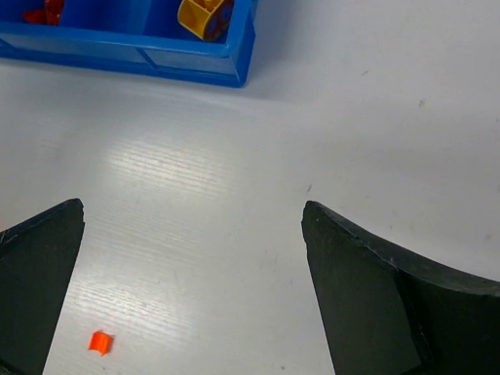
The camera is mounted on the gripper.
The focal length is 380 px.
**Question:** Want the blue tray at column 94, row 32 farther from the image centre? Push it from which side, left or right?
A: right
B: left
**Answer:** A: right

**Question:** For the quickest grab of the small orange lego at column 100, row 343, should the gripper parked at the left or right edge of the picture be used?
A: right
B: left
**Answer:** B: left

